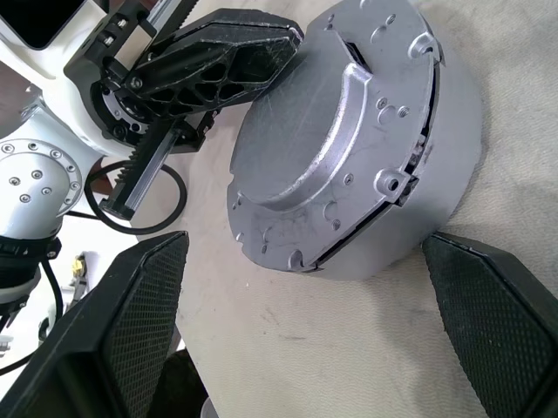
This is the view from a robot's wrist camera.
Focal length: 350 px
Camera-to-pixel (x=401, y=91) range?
around 8.4 cm
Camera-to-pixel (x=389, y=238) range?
around 9.1 cm
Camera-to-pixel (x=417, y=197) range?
around 8.4 cm
